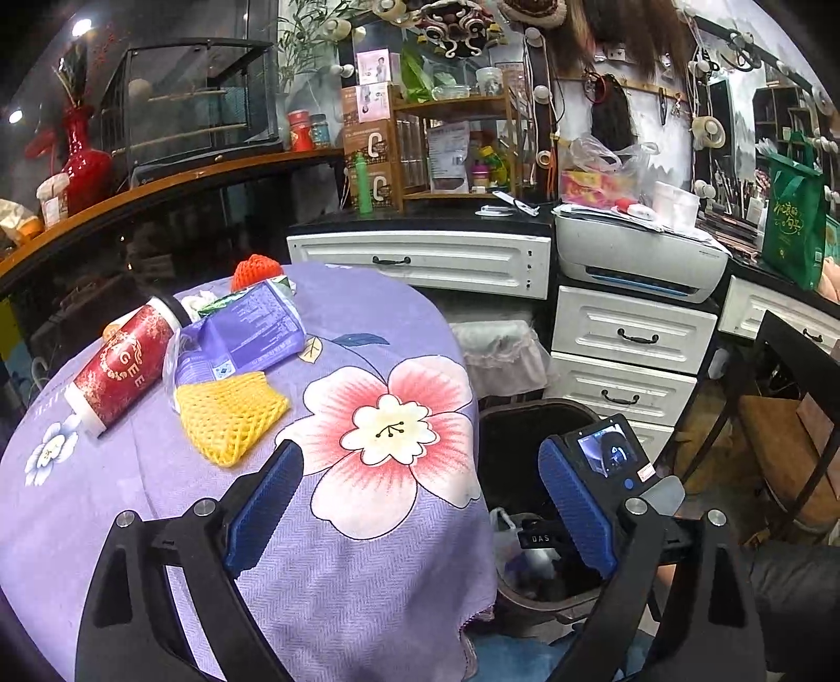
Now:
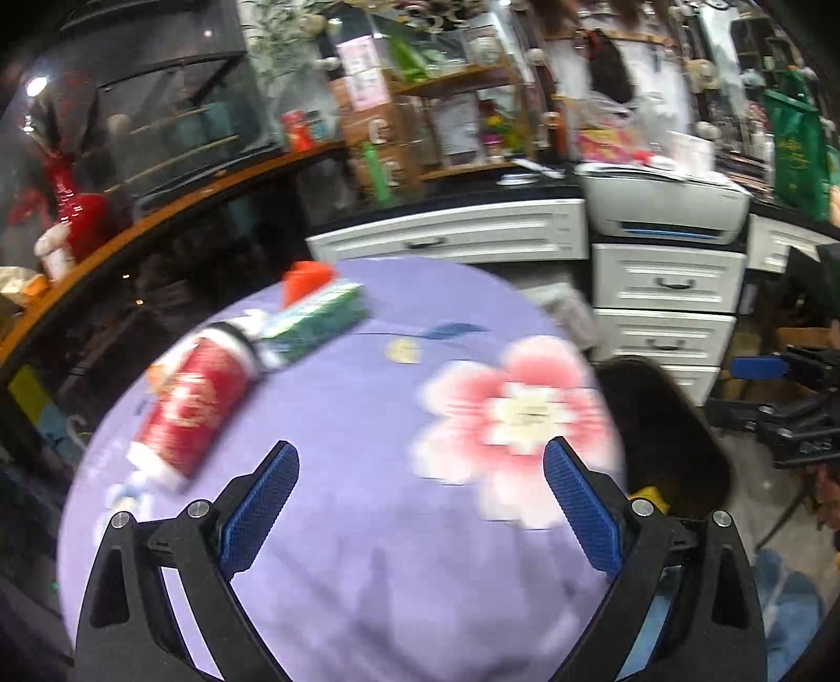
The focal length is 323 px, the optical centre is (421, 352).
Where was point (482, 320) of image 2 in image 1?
[390, 334]
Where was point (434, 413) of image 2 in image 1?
[311, 410]
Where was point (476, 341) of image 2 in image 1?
[376, 352]
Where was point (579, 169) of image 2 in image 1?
[556, 209]
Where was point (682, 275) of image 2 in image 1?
[646, 329]
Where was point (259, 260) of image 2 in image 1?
[242, 248]
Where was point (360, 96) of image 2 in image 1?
[365, 108]
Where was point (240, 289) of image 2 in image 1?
[216, 273]
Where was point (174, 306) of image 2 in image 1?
[159, 278]
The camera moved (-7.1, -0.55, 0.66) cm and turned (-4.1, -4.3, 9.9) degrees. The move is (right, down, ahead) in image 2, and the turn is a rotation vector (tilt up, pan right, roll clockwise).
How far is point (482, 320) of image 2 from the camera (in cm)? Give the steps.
Match in image 1: (390, 334)
Lens distortion: small
With the camera's turn undone = (390, 334) rotated by (4.1, 4.3, -9.9) degrees = (409, 314)
Shift in x = 409 - 482 = -73 px
Pixels from centre = 409 - 421 = -12 px
Depth = (focal length * move right - pixels from centre * move ahead) / shift = (323 * (-7.1) - (-12) * 0.66) / (-73) = (-2293.3 - (-7.92)) / (-73) = -2285.38 / (-73) = 31.3 cm
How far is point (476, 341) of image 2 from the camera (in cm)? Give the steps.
Match in image 1: (376, 352)
Lens distortion: small
With the camera's turn undone = (376, 352) rotated by (4.1, 4.3, -9.9) degrees = (399, 335)
Shift in x = 399 - 476 = -77 px
Pixels from centre = 399 - 421 = -22 px
Depth = (focal length * move right - pixels from centre * move ahead) / shift = (323 * (-7.1) - (-22) * 0.66) / (-77) = (-2293.3 - (-14.52)) / (-77) = -2278.78 / (-77) = 29.6 cm
